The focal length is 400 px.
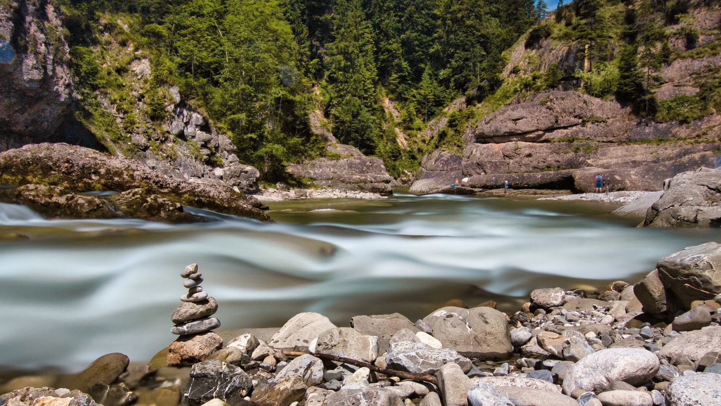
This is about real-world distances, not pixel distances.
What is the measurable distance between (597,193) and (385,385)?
2522 cm

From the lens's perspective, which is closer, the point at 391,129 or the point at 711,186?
the point at 711,186

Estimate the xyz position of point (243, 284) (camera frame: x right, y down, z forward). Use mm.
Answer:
(-1585, 1097, 5354)

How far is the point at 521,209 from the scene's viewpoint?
56.9ft

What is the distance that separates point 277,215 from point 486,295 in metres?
10.1

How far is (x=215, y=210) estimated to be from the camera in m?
10.5

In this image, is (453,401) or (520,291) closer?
(453,401)

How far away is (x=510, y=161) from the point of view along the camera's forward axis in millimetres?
32892

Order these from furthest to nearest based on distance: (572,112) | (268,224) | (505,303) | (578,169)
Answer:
(572,112)
(578,169)
(268,224)
(505,303)

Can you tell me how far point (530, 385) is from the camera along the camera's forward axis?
261 cm

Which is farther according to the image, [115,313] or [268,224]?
[268,224]

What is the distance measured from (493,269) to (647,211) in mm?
6809

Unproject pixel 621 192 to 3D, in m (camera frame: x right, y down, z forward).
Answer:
(14.26, -0.54, 22.54)

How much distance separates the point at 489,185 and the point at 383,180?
26.7ft

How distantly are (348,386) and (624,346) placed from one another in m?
2.32

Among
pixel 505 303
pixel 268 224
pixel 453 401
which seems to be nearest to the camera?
pixel 453 401

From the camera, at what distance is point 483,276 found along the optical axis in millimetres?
6255

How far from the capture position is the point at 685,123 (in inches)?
1283

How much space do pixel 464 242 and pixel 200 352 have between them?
20.2 feet

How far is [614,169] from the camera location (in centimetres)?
2522

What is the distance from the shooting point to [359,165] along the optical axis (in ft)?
99.1

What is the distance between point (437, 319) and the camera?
12.6 feet

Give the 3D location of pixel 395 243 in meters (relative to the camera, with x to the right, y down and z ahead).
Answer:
(0.67, 0.80, 7.99)
